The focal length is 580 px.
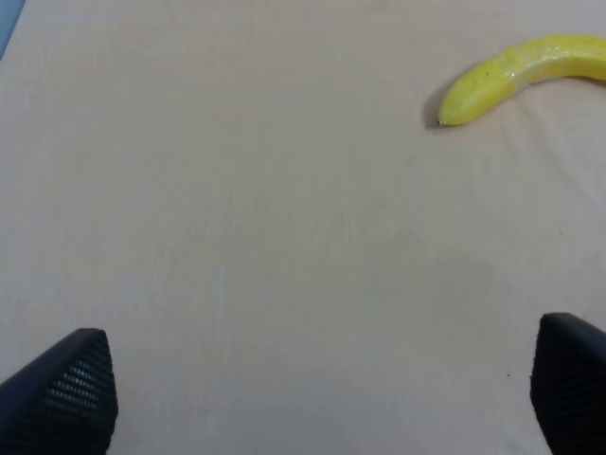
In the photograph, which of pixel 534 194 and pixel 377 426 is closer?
pixel 377 426

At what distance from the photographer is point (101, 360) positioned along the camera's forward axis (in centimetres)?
11.4

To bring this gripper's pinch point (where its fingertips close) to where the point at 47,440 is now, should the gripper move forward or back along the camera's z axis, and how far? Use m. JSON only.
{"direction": "back", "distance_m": 0.027}

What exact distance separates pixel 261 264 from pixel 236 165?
0.306 ft

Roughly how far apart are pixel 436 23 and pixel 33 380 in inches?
21.12

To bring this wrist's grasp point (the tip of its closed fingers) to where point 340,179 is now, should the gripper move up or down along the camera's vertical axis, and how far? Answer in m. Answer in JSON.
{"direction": "up", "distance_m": 0.066}

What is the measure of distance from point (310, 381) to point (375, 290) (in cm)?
7.8

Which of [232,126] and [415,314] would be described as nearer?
[415,314]

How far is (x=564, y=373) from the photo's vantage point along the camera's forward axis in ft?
0.35

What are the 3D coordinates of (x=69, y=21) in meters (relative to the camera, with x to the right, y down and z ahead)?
(-0.223, -0.196, 0.551)

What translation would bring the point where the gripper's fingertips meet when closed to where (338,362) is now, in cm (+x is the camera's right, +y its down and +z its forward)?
(1.7, 5.8, 25.0)

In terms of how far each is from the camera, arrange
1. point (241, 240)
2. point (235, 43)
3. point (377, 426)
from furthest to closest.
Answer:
point (235, 43), point (241, 240), point (377, 426)

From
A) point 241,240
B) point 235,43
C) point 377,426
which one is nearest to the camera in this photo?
point 377,426

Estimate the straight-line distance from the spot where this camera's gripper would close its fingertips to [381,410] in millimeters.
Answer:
251

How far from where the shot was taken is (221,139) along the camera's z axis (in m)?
0.47

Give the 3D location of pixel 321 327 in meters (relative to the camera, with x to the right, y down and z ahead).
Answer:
(0.010, 0.066, 0.383)

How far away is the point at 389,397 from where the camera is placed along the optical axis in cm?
35.8

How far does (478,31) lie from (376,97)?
133 mm

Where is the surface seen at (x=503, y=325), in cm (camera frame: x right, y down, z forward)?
(13.1, 6.4, 38.4)

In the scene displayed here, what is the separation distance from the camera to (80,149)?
0.46 meters

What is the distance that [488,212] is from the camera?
43.4cm

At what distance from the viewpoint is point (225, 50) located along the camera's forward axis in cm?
53.0

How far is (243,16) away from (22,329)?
0.35m

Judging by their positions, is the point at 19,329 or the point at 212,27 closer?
the point at 19,329

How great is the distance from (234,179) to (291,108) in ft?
0.29

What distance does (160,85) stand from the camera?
50.5 cm

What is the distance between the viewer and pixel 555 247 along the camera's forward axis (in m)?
0.42
